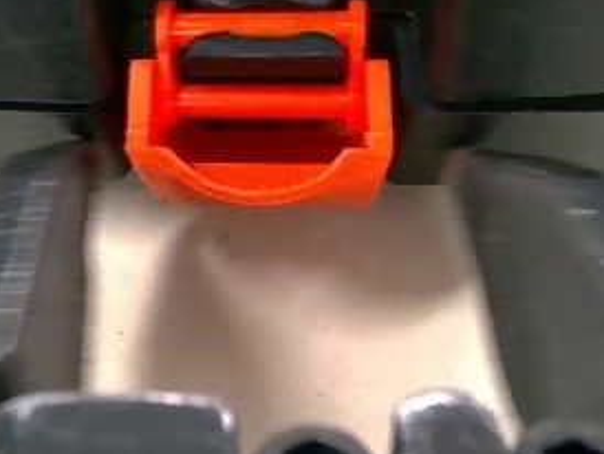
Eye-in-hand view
1. Give me the range from the camera to the surface at 219,179. In inches, please. Answer in JSON.
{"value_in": 3.7}
2. Which of the orange latch at 252,95 or the surface at 402,265 is the shorter distance from the camera? Answer in JSON.
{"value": "orange latch at 252,95"}
3. The surface at 371,245 — depth, in inches? Answer in JSON.
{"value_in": 5.1}
4. I want to know how far the surface at 508,261 is from the camera. In inches, please. Answer in JSON.
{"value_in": 3.6}
5. Under 7in from the camera, the surface at 342,175? Answer in JSON.
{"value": true}
6. Distance of the surface at 62,170 from the lens, in inches? Answer in JSON.
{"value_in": 3.5}
7. In this picture, how far from the camera is the surface at 142,49, in inches? Answer in JSON.
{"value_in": 3.6}
